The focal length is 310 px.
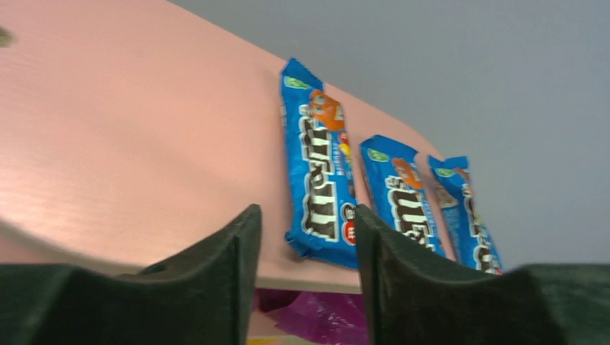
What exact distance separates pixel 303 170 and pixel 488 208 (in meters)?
0.483

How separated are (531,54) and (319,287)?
1.258 feet

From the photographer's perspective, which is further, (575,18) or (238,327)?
(575,18)

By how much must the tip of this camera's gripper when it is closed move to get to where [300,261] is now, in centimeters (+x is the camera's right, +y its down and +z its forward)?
(-0.4, 2.8, 0.9)

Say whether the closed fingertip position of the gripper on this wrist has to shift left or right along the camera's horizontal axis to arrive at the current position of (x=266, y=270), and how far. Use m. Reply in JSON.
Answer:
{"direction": "left", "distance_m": 0.019}

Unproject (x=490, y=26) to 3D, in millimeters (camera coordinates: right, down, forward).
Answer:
(206, -173, 353)

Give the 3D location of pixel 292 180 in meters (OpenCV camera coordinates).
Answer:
(-0.009, 0.001, 0.160)

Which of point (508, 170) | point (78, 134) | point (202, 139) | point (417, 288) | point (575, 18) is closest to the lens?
point (417, 288)

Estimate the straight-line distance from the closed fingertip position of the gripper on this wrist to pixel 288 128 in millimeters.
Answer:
56

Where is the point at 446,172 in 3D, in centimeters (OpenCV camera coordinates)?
(11.6, -0.5, 26.7)

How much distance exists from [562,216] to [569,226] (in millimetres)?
28

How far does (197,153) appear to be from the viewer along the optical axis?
15.2cm

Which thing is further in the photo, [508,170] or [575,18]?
[508,170]

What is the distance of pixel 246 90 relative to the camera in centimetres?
19.9

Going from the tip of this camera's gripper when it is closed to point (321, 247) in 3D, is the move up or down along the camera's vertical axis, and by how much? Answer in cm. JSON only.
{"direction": "down", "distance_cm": 2.0}

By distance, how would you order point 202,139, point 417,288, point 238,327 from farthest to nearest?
1. point 202,139
2. point 238,327
3. point 417,288

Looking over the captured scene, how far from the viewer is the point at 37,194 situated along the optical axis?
0.106m

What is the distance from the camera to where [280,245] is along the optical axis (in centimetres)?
15.6

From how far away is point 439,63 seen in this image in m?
0.390

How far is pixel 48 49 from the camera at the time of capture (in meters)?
0.135

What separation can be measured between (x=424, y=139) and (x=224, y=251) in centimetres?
29.4

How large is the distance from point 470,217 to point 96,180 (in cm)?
25.1

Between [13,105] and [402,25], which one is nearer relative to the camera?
[13,105]

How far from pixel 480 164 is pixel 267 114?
40.2 centimetres

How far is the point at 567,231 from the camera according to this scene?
53.6 cm

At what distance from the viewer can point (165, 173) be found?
137 millimetres

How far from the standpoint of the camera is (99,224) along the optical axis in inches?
4.44
